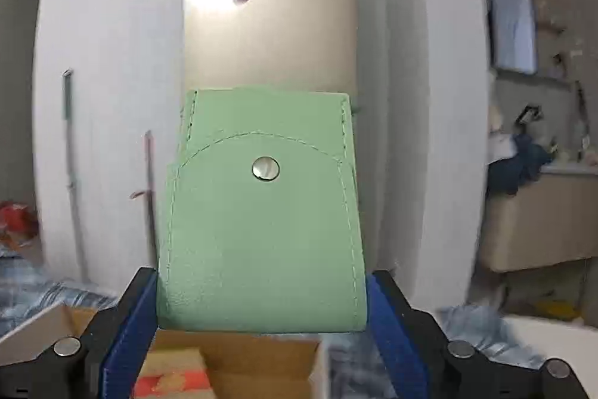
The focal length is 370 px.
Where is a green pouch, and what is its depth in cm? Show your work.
Pixel: (262, 223)
Endpoints: (162, 211), (358, 211)
Size in pixels = 358 − 162 = 196 px
Actual size ≈ 6.9 cm
Distance from the camera = focal length × actual size / size in pixels = 370 × 6.9 / 196 = 13.0 cm
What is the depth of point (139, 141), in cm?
157.1
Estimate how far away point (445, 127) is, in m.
1.099
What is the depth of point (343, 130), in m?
0.140
